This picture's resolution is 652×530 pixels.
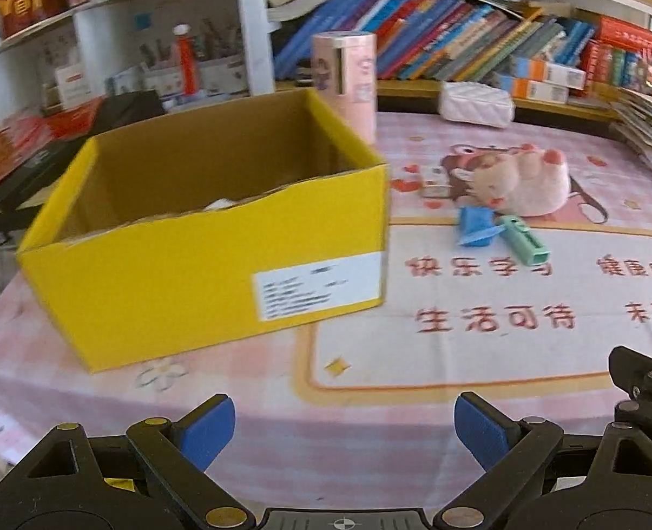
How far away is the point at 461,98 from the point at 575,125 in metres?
0.276

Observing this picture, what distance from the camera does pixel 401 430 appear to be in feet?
0.759

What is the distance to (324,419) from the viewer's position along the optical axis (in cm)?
23.5

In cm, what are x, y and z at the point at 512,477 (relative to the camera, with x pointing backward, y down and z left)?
(-6.5, 4.1, -3.7)

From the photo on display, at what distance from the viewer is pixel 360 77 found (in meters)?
0.478

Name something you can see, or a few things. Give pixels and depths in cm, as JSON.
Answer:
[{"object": "yellow box", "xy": [215, 253], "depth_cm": 23.7}]

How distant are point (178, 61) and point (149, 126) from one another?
0.565 meters

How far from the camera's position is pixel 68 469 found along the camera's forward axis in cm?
7.4

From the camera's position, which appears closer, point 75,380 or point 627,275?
point 75,380

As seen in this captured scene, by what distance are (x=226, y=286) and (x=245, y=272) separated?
16 millimetres

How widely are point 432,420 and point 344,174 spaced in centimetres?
15.7

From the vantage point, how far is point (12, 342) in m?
0.296

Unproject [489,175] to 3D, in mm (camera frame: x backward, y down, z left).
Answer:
(-374, -92, -162)

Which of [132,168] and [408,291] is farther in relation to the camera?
[132,168]

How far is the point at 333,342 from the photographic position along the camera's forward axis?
28.2cm

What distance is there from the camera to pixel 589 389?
23.0 centimetres

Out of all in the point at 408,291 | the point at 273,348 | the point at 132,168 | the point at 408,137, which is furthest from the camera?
the point at 408,137

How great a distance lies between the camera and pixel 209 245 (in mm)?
232
